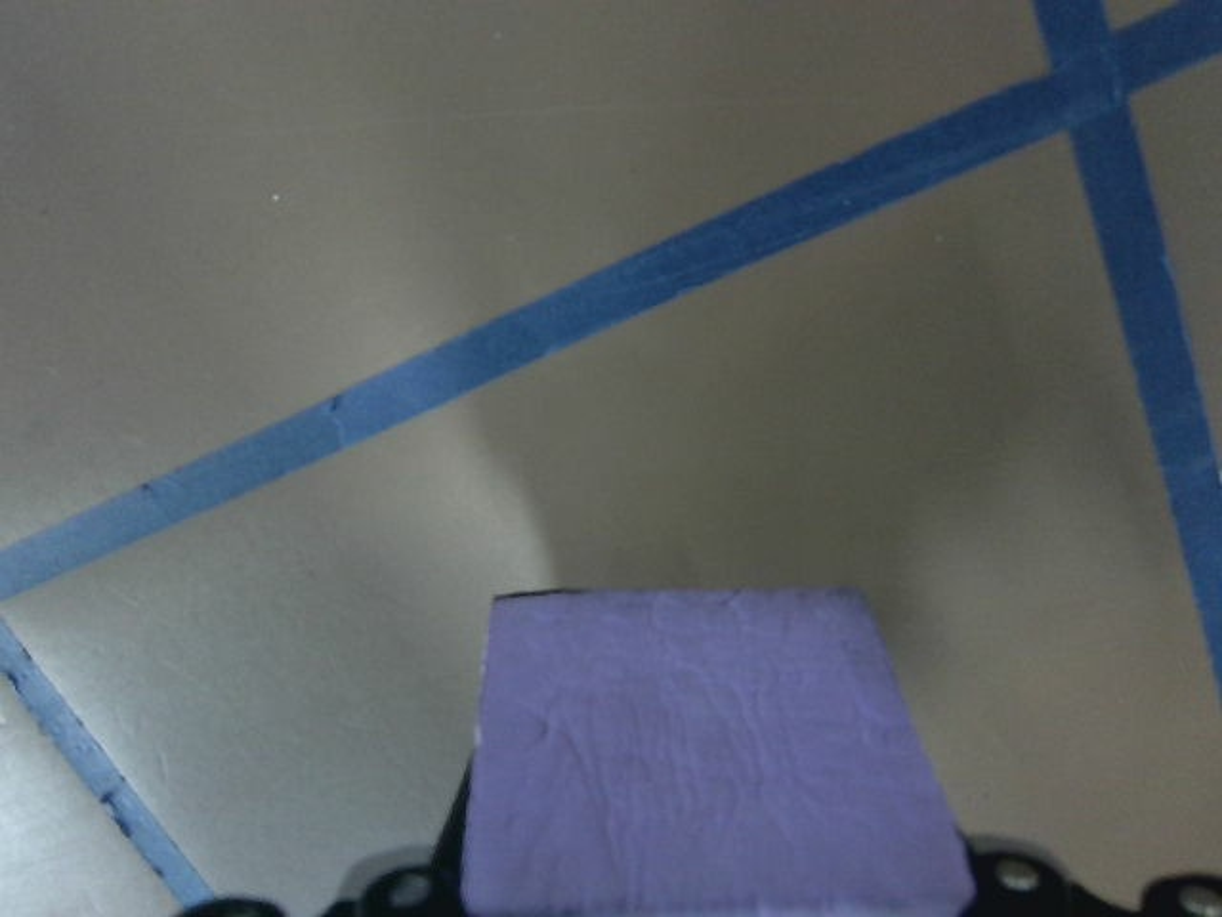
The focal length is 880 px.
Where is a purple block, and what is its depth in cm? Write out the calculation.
Position in the image: (690, 753)
Edge pixels: (476, 753), (923, 753)
Span in the image = 923 - 476 = 447 px
Real span ≈ 6.3 cm
Distance = focal length * real span / span in the image = 880 * 6.3 / 447 = 12.4 cm
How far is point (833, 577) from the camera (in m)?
0.177
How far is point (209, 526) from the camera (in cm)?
18.1
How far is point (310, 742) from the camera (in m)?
0.199
